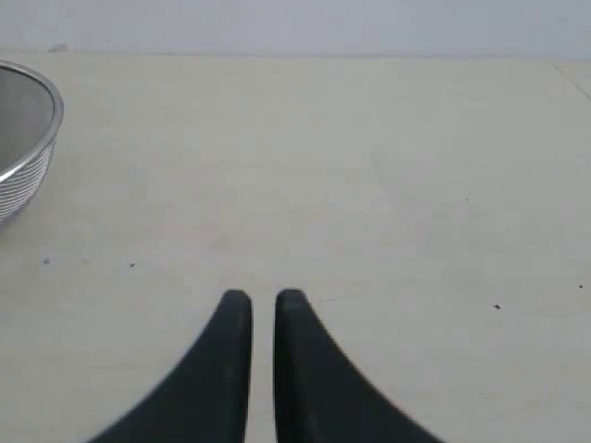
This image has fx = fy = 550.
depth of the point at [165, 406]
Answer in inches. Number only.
3.0
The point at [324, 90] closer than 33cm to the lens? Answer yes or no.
no
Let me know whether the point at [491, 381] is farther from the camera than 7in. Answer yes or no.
yes
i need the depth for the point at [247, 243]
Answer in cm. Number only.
40.2
